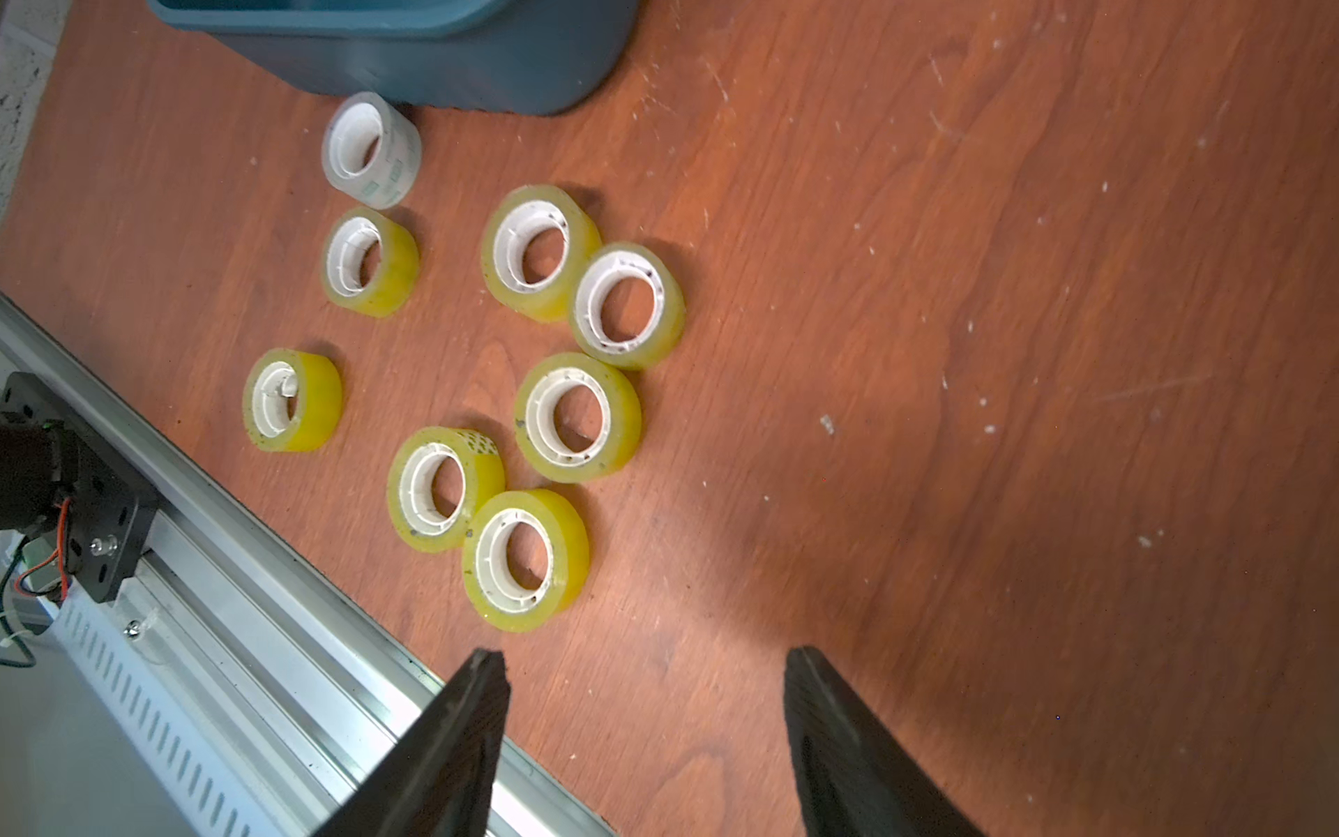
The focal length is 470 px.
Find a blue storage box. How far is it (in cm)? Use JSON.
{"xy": [523, 56], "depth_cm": 17.1}
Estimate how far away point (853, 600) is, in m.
0.151
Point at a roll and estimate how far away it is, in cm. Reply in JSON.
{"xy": [383, 167], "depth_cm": 22.2}
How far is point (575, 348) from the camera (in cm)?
19.4
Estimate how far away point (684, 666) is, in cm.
16.7
